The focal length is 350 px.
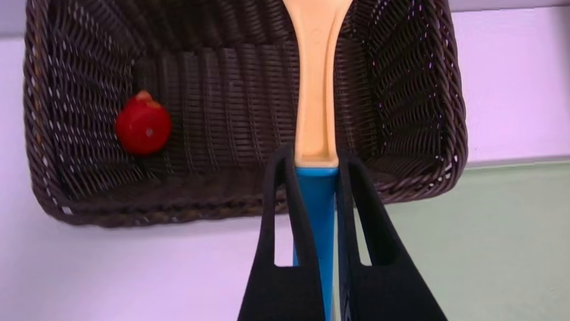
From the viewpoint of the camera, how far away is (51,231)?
1.087 feet

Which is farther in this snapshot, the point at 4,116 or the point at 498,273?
the point at 4,116

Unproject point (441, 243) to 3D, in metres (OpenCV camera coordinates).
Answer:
(0.146, 0.077, 0.323)

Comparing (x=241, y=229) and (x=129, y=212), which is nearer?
(x=129, y=212)

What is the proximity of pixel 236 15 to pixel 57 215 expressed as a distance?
217 mm

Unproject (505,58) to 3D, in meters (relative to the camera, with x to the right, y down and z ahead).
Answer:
(0.231, -0.107, 0.367)

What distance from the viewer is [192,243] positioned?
1.076ft

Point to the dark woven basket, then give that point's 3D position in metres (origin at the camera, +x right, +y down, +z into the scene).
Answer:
(432,185), at (0.101, 0.017, 0.240)

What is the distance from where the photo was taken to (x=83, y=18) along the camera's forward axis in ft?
0.955

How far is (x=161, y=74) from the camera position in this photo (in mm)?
351

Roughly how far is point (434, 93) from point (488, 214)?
0.148m

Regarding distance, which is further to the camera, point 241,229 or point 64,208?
point 241,229

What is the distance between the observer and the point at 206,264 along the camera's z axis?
1.061 feet

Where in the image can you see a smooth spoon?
(317, 81)

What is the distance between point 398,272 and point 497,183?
0.308m

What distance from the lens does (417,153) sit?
0.275m

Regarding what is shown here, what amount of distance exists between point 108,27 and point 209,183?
16.7cm

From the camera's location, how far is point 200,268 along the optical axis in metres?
0.323

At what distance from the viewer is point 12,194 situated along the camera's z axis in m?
0.340
